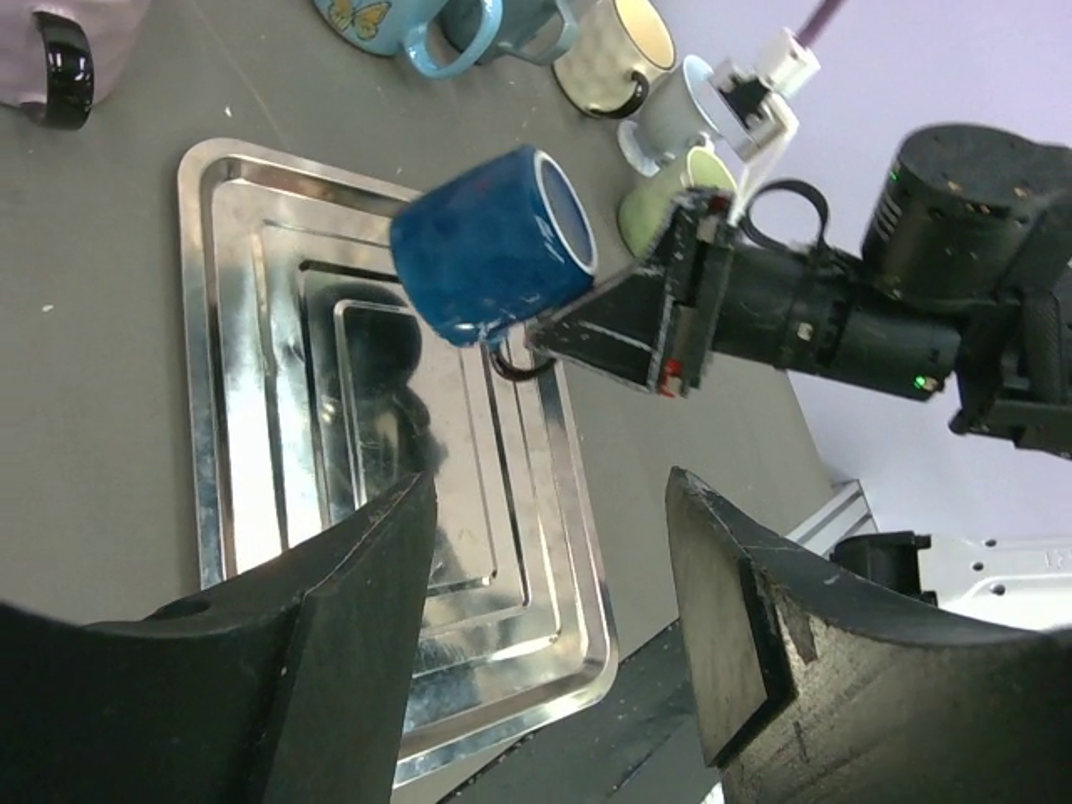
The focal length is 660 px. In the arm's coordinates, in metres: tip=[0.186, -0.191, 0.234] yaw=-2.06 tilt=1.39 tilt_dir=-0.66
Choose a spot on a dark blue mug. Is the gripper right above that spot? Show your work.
Dark blue mug: pixel (493, 250)
Spot straight below the gripper: (230, 604)
Gap right in the image ≈ 0.051 m
Gap up in the image ≈ 0.159 m
Image right, in the arm's axes = (cos(yaw), sin(yaw)) = (cos(-2.06), sin(-2.06)) = (-0.470, -0.883)
Image up, in the arm's axes = (-sin(yaw), cos(yaw)) = (0.883, -0.470)
Move = gap right × image right + gap up × image up = 0.051 × (-0.470, -0.883) + 0.159 × (0.883, -0.470) = (0.116, -0.120) m
New position = tip + move = (0.186, -0.191) + (0.116, -0.120) = (0.302, -0.311) m
Distance to move = √(0.116² + (-0.120)²) = 0.167 m
Lined up (within 0.02 m)? 0.167 ≥ 0.02, so no
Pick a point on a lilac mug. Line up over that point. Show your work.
Lilac mug: pixel (64, 49)
Spot straight below the gripper: (230, 604)
Gap right in the image ≈ -0.128 m
Gap up in the image ≈ 0.185 m
Image right, in the arm's axes = (cos(yaw), sin(yaw)) = (cos(-2.06), sin(-2.06)) = (-0.470, -0.883)
Image up, in the arm's axes = (-sin(yaw), cos(yaw)) = (0.883, -0.470)
Move = gap right × image right + gap up × image up = -0.128 × (-0.470, -0.883) + 0.185 × (0.883, -0.470) = (0.224, 0.026) m
New position = tip + move = (0.186, -0.191) + (0.224, 0.026) = (0.410, -0.165) m
Distance to move = √(0.224² + 0.026²) = 0.226 m
Lined up before the move (within 0.02 m)? 0.226 ≥ 0.02, so no
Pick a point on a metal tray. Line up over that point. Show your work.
Metal tray: pixel (325, 392)
Spot straight below the gripper: (230, 604)
Gap right in the image ≈ 0.026 m
Gap up in the image ≈ 0.118 m
Image right, in the arm's axes = (cos(yaw), sin(yaw)) = (cos(-2.06), sin(-2.06)) = (-0.470, -0.883)
Image up, in the arm's axes = (-sin(yaw), cos(yaw)) = (0.883, -0.470)
Move = gap right × image right + gap up × image up = 0.026 × (-0.470, -0.883) + 0.118 × (0.883, -0.470) = (0.092, -0.078) m
New position = tip + move = (0.186, -0.191) + (0.092, -0.078) = (0.278, -0.269) m
Distance to move = √(0.092² + (-0.078)²) = 0.121 m
Lined up before the move (within 0.02 m)? 0.121 ≥ 0.02, so no
